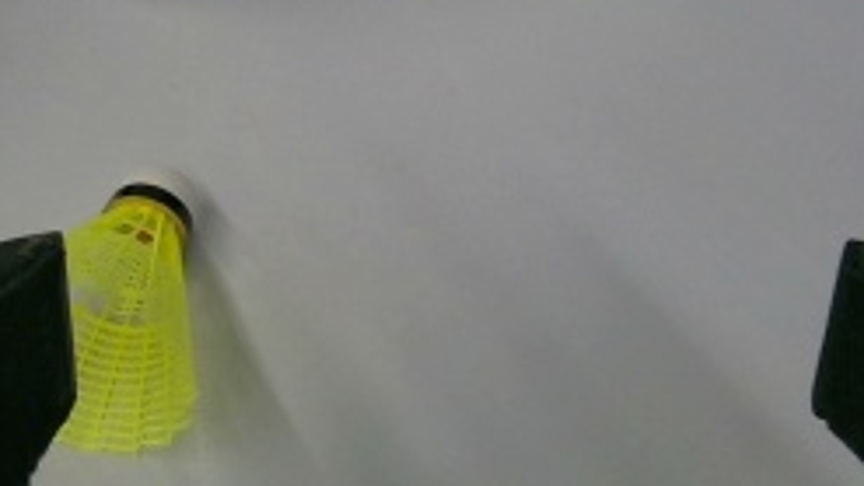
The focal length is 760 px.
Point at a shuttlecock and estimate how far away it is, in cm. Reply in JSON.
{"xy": [134, 319], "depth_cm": 21.2}
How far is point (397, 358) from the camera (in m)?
0.221
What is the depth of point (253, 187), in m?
0.258
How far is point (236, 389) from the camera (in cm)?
21.5
